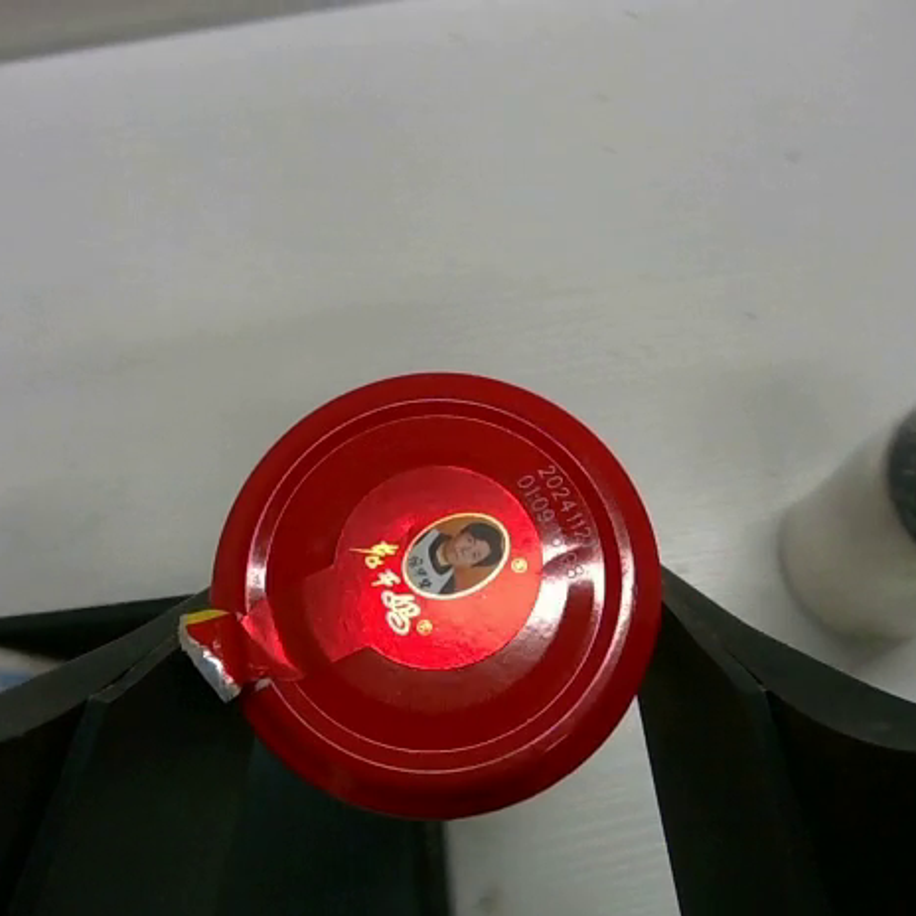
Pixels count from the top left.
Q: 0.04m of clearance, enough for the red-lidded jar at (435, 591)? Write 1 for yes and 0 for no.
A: 0
